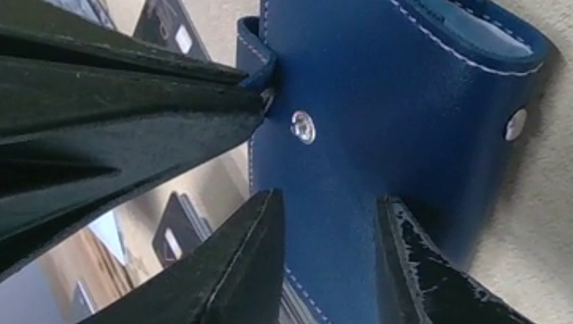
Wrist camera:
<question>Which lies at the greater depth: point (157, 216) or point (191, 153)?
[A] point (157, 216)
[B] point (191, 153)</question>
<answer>[A]</answer>
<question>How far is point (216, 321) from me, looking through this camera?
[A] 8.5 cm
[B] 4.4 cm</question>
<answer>[A]</answer>
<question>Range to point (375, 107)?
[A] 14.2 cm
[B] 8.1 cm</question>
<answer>[A]</answer>
